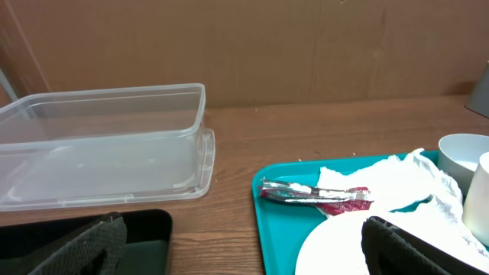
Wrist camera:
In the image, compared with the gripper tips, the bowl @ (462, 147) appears higher.
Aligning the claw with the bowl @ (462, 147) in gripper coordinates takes 12.7 inches right and 4.0 inches down.
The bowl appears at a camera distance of 14.3 inches.
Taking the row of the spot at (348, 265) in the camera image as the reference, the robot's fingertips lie above it.
